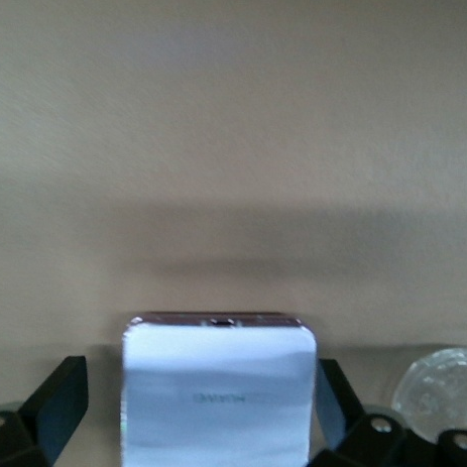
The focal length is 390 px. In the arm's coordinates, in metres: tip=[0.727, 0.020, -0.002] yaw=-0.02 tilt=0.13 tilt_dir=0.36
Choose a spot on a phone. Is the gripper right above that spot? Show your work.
Phone: at (219, 392)
Going straight down, the gripper lands at: (205, 368)
Gap right in the image ≈ 0.004 m
Gap up in the image ≈ -0.003 m
Image right, in the arm's axes = (cos(yaw), sin(yaw)) = (cos(-0.02), sin(-0.02)) = (1.000, -0.020)
Image up, in the arm's axes = (-sin(yaw), cos(yaw)) = (0.020, 1.000)
Move = gap right × image right + gap up × image up = 0.004 × (1.000, -0.020) + (-0.003) × (0.020, 1.000) = (0.004, -0.003) m
Target = tip + move = (0.727, 0.020) + (0.004, -0.003) = (0.731, 0.017) m
Distance to move = √(0.004² + (-0.003)²) = 0.005 m
Lined up (within 0.02 m)? 0.005 < 0.02, so yes
